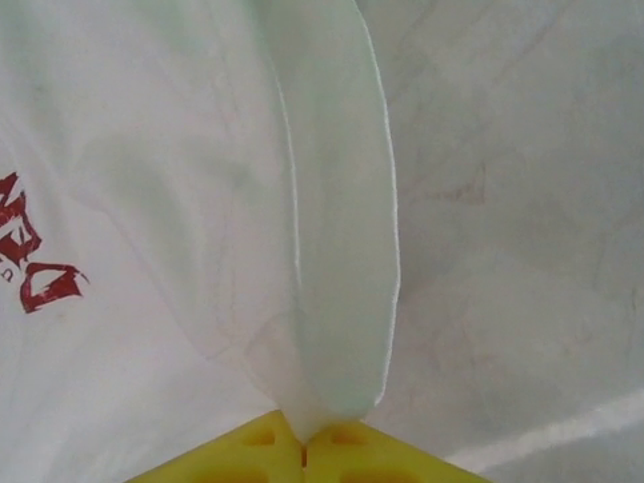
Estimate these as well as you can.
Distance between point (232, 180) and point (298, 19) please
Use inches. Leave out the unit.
2.3
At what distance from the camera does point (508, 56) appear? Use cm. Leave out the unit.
13.5
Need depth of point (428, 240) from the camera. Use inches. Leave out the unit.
6.3
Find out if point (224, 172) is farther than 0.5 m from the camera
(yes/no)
No
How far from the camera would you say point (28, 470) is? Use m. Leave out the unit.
0.305
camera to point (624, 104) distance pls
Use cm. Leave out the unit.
12.6
